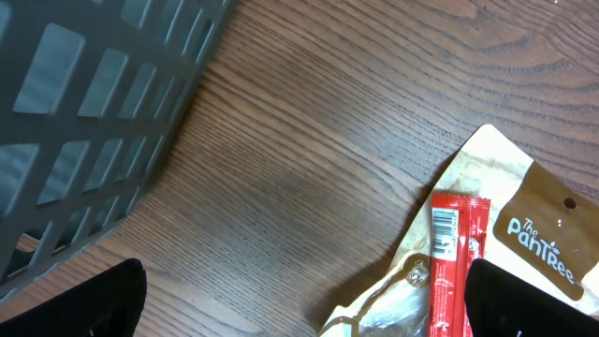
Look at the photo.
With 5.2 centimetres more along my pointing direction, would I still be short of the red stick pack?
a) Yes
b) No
a
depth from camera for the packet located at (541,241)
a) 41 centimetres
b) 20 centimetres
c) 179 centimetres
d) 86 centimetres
b
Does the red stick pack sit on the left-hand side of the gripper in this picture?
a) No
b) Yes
a
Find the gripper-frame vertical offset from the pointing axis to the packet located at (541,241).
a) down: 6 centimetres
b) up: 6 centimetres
a
